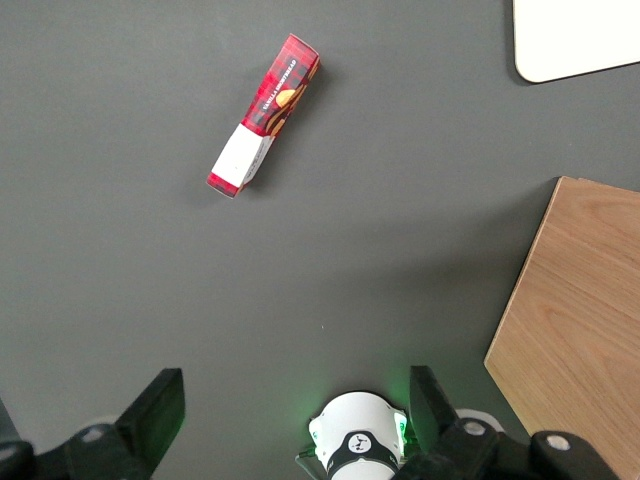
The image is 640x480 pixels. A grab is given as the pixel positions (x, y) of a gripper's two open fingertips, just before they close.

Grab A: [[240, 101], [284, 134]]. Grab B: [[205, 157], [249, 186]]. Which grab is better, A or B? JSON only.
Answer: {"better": "A", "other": "off_balance"}

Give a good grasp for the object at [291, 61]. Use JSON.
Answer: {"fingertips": [[231, 105], [290, 134]]}

